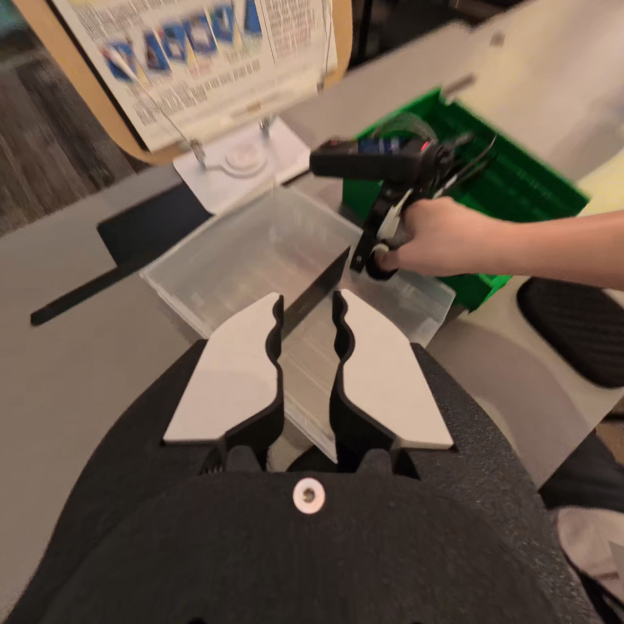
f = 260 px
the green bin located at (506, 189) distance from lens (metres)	0.421
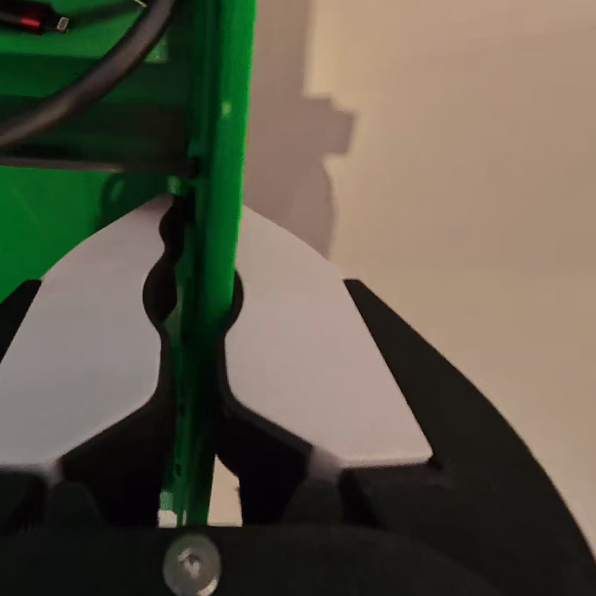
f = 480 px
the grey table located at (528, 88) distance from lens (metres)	0.177
